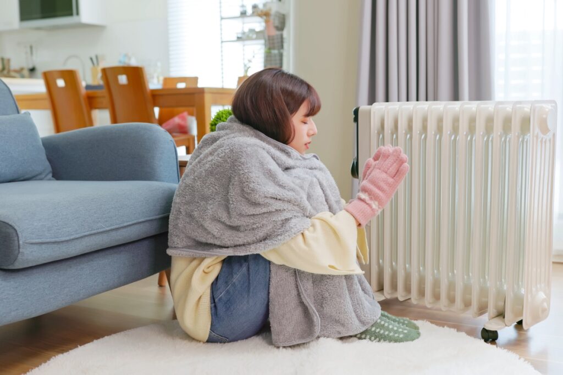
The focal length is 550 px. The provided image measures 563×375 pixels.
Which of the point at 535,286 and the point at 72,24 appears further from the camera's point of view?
the point at 72,24

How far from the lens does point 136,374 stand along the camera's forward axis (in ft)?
4.19

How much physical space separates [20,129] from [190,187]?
823 mm

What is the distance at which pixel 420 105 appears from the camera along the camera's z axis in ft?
5.44

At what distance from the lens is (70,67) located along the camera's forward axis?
5.40m

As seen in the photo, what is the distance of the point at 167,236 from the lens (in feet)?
5.41

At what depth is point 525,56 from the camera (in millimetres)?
2523

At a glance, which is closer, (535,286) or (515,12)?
(535,286)

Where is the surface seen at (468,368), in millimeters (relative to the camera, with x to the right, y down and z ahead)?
(436, 423, 1291)

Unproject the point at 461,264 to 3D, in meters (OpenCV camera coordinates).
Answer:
(0.52, 0.22, 1.60)

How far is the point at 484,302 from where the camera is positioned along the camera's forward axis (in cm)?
161

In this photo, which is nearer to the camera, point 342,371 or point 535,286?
point 342,371

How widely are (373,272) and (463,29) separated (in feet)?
4.19

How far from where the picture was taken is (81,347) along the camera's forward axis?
1.46 metres

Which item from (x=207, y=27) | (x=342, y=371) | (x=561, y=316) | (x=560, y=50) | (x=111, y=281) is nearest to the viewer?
(x=342, y=371)

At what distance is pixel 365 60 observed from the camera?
2.73 m

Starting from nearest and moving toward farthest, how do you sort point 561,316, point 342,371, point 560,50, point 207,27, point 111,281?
1. point 342,371
2. point 111,281
3. point 561,316
4. point 560,50
5. point 207,27

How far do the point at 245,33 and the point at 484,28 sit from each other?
2573 mm

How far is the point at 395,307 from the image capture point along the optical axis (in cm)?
186

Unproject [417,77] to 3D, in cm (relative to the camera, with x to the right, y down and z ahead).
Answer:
(66, -53, 268)

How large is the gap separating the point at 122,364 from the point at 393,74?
1878mm

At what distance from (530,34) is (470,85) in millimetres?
342

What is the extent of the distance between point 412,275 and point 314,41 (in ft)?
5.38
